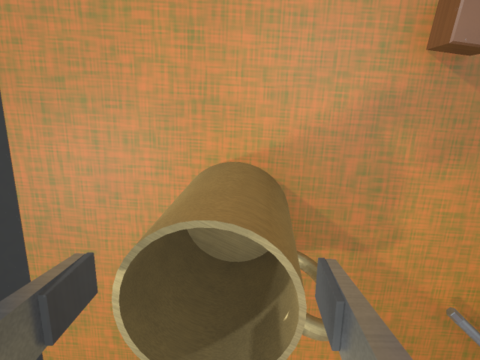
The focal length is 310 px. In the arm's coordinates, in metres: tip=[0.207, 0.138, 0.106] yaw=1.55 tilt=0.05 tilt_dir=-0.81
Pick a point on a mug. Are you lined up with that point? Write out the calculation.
Mug: at (217, 274)
Spot straight below the gripper: (236, 187)
Error right in the image ≈ -0.011 m
Error up in the image ≈ -0.058 m
Image right, in the arm's axes = (cos(yaw), sin(yaw)) = (cos(1.55), sin(1.55)) = (0.021, 1.000)
Image up, in the arm's axes = (-sin(yaw), cos(yaw)) = (-1.000, 0.021)
Move = error right · image right + error up · image up = -0.011 · (0.021, 1.000) + (-0.058) · (-1.000, 0.021) = (0.058, -0.012) m
New position = tip + move = (0.207, 0.138) + (0.058, -0.012) = (0.265, 0.126) m
Distance to move = √(0.058² + (-0.012)²) = 0.059 m
Lined up (within 0.02 m)? 0.059 ≥ 0.02, so no
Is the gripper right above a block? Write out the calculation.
Block: at (469, 26)
Spot straight below the gripper: (236, 187)
Error right in the image ≈ 0.127 m
Error up in the image ≈ 0.103 m
Image right, in the arm's axes = (cos(yaw), sin(yaw)) = (cos(1.55), sin(1.55)) = (0.021, 1.000)
Image up, in the arm's axes = (-sin(yaw), cos(yaw)) = (-1.000, 0.021)
Move = error right · image right + error up · image up = 0.127 · (0.021, 1.000) + 0.103 · (-1.000, 0.021) = (-0.100, 0.129) m
New position = tip + move = (0.207, 0.138) + (-0.100, 0.129) = (0.107, 0.267) m
Distance to move = √((-0.100)² + 0.129²) = 0.163 m
Lined up (within 0.02 m)? 0.163 ≥ 0.02, so no
